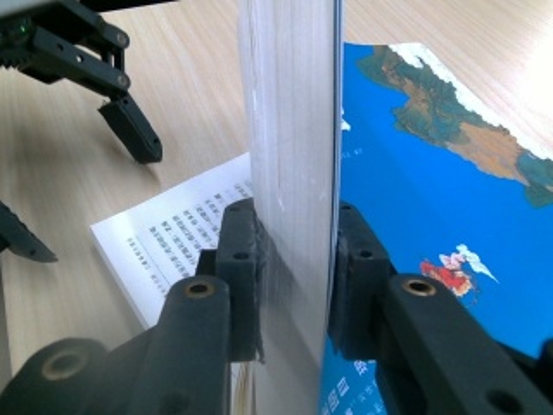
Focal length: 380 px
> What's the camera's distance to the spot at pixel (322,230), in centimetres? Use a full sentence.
The spot at pixel (322,230) appears at a camera distance of 8.7 cm.
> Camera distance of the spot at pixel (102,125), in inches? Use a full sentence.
The distance from the camera to the spot at pixel (102,125) is 9.7 in.
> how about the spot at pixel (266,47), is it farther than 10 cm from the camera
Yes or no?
No.
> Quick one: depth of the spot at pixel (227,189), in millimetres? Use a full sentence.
The distance between the lens and the spot at pixel (227,189) is 220 mm.
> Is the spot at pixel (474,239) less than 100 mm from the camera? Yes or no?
No.
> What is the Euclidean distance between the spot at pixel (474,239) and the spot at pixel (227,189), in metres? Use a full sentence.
The straight-line distance between the spot at pixel (474,239) and the spot at pixel (227,189) is 0.152 m.
